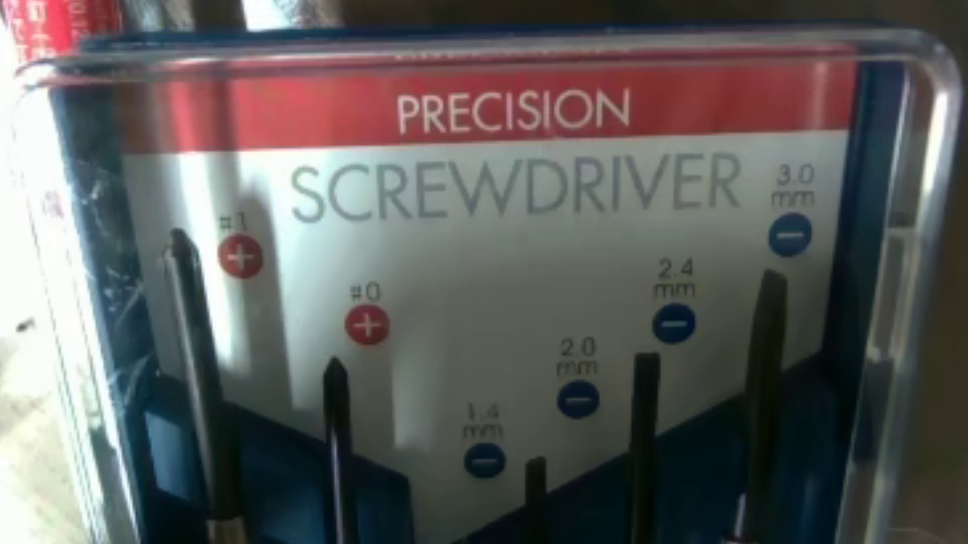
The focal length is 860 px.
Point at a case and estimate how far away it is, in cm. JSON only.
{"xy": [391, 237], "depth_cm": 6.8}
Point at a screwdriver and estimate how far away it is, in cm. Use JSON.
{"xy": [213, 431], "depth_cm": 7.2}
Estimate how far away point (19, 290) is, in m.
0.11
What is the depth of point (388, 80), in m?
0.06
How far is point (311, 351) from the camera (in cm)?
7.1
